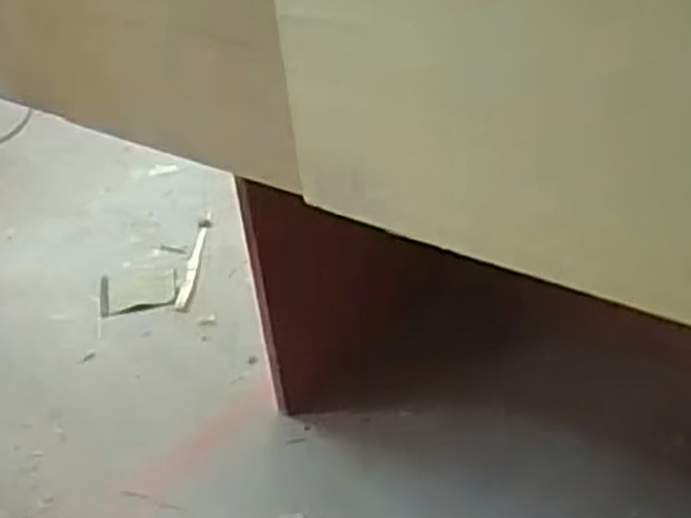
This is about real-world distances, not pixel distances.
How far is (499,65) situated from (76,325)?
94.9 cm

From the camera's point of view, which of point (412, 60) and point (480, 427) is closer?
point (412, 60)

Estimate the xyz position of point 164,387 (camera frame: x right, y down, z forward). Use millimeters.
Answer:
(-258, 183, 1202)

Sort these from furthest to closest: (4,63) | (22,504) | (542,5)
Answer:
(22,504) → (4,63) → (542,5)

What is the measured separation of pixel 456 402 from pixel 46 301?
0.704 metres

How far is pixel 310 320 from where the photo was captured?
1139 mm

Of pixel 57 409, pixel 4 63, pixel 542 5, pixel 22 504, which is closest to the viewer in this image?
pixel 542 5

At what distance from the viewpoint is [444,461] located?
3.416 ft

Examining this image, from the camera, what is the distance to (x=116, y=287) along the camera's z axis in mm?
1408

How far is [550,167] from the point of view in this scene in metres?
0.560

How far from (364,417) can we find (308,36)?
610 millimetres

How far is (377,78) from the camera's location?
2.007 feet

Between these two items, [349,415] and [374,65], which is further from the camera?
[349,415]

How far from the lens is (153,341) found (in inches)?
50.30

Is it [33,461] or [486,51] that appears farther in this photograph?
[33,461]

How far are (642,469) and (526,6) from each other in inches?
24.20

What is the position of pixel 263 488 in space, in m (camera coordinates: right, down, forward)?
(-0.100, 0.280, 1.033)

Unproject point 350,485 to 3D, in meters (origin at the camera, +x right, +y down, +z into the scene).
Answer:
(0.006, 0.275, 1.028)

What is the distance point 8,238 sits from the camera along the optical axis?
1.597 metres

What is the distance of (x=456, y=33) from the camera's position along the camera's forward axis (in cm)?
57.6

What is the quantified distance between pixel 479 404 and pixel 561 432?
108 mm

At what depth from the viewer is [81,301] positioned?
4.504 ft

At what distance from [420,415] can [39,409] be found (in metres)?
0.528
